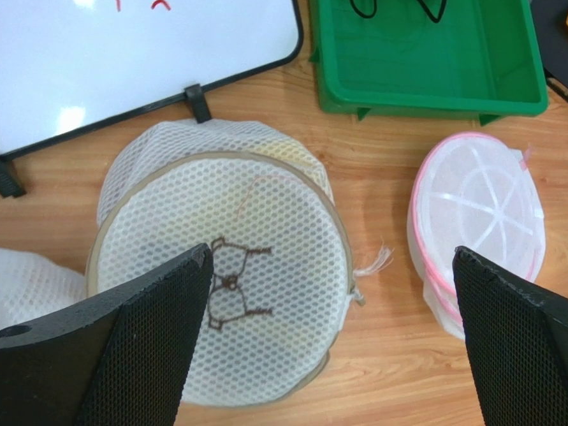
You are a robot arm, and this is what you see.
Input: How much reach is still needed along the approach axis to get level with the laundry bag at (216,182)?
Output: Ignoring sideways offset, the laundry bag at (216,182) is ahead of the fingertips along the gripper's pointing direction by 9.6 centimeters.
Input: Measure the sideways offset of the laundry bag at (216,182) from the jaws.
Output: The arm's lateral step to align the jaws with the laundry bag at (216,182) is 7.5 centimeters left.
